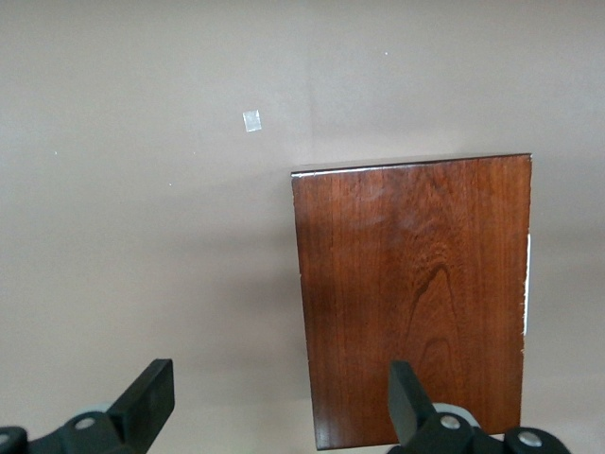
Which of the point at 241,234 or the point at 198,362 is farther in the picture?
the point at 198,362

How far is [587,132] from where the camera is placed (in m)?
0.585

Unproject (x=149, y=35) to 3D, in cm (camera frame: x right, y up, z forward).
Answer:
(-23.2, 29.1, 54.1)

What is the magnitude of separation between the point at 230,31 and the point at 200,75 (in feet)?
0.253

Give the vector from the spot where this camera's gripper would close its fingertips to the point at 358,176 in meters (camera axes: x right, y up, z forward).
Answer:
(0.066, 0.119, 0.218)

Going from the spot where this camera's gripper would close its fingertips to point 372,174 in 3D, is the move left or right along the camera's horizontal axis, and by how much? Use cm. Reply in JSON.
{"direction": "right", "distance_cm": 8.1}

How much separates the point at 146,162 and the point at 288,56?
27.6 cm

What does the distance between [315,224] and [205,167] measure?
0.889 ft

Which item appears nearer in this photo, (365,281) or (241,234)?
(365,281)

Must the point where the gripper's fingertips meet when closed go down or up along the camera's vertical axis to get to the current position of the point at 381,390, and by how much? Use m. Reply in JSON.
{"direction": "down", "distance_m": 0.127}

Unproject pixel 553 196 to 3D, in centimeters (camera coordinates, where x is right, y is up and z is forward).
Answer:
(41.3, 5.8, 60.5)

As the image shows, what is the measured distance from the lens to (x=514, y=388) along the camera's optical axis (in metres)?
0.440

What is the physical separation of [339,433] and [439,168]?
335 millimetres

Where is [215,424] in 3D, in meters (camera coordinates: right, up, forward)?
(-0.167, -0.356, 0.671)

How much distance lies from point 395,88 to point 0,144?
0.621m

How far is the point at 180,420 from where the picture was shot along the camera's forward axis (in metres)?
0.668

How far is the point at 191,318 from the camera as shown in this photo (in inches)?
24.81

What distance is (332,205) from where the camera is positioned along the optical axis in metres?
0.388

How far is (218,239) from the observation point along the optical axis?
604mm

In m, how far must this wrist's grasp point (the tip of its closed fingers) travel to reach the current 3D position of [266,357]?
0.513

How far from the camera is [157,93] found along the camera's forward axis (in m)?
0.557

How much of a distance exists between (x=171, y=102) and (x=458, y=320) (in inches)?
19.91

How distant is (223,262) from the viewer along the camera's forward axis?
612mm

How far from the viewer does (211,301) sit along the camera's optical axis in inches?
24.60

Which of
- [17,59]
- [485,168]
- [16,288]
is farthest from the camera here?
[16,288]

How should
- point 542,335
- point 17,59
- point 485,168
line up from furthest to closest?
point 542,335
point 17,59
point 485,168

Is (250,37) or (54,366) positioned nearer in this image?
(250,37)
